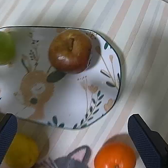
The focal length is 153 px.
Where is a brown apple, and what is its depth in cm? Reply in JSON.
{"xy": [70, 52], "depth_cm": 20.0}
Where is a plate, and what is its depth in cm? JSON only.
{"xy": [105, 84], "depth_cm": 23.3}
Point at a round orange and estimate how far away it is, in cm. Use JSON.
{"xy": [115, 160], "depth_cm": 17.9}
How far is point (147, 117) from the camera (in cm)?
22.5
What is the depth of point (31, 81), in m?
0.259
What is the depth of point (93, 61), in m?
0.248
